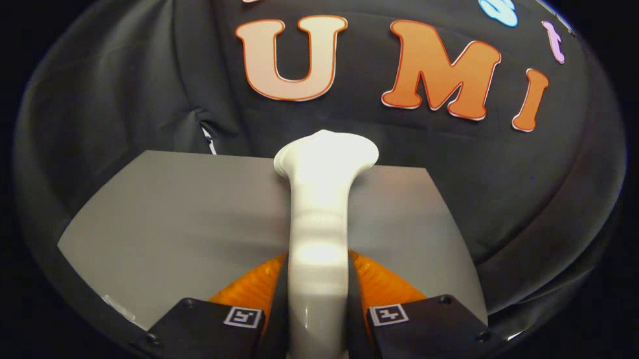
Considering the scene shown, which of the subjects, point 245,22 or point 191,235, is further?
point 245,22

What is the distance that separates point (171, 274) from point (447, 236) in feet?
0.859

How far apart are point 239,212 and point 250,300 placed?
13.6cm

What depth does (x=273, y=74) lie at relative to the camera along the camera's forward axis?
526 mm

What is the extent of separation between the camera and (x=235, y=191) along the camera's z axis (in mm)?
231

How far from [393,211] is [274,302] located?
0.165 metres

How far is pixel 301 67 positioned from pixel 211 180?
0.452 meters

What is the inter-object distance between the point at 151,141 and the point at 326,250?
2.318 feet

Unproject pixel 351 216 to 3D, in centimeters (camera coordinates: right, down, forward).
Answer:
(3.1, 4.2, 20.7)

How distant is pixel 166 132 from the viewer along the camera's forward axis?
569 millimetres

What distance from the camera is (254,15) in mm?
404

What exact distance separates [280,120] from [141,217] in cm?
53.1

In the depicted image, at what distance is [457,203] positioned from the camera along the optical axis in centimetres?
69.3

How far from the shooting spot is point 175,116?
0.580 m

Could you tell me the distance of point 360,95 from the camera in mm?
542

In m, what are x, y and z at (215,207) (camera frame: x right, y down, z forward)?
(-0.111, 0.036, 0.207)

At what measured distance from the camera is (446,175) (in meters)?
0.652

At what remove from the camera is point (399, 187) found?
9.66 inches

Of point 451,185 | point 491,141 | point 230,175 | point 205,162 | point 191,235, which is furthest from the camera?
point 451,185

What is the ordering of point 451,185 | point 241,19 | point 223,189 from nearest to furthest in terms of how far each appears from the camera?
point 223,189 → point 241,19 → point 451,185

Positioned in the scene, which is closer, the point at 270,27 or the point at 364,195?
the point at 364,195

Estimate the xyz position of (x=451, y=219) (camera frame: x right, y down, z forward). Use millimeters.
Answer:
(146, 54, 200)

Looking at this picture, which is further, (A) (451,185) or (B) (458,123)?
(A) (451,185)
